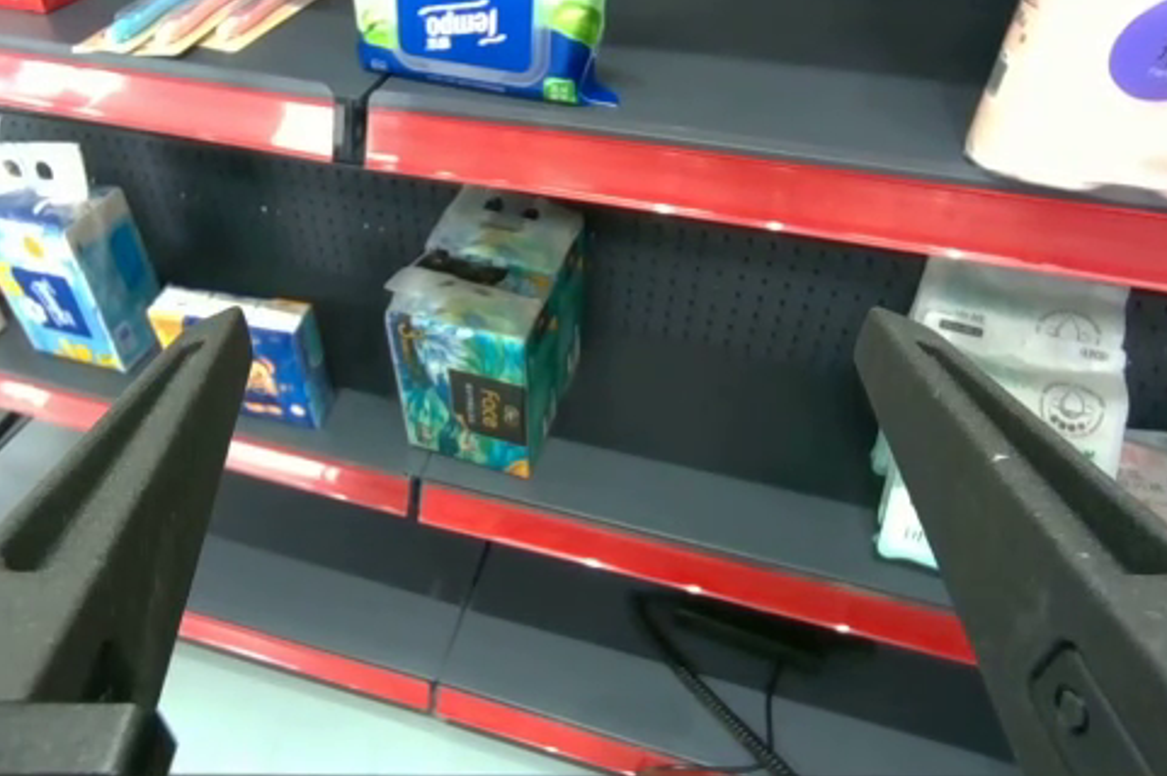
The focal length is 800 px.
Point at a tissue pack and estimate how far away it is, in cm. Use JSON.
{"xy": [59, 248], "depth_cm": 74.1}
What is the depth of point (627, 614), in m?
1.01
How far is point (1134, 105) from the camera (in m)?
0.39
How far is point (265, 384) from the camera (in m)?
0.77
